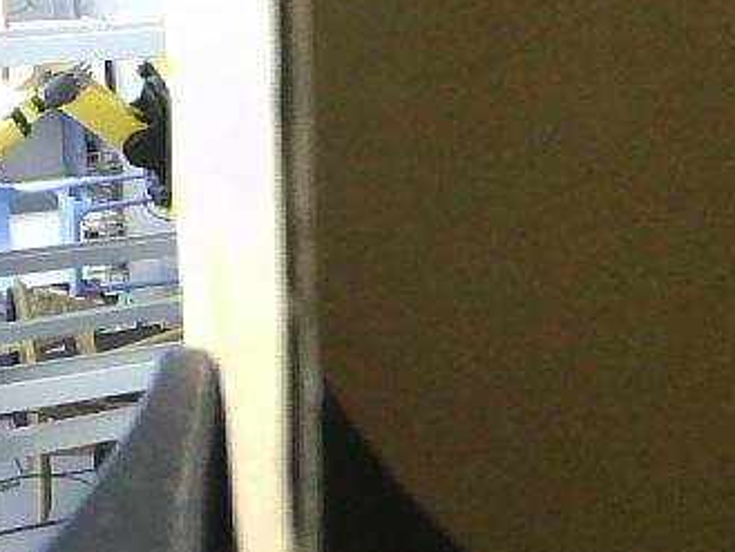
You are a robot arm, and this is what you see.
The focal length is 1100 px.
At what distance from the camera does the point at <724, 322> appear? 3.7 in.
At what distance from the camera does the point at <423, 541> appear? 3.2 in.
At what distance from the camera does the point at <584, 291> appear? 3.6 in.
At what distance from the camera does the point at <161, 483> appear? 3.5 in.
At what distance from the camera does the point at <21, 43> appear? 64.5 in.
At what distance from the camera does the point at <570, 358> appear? 3.7 in.
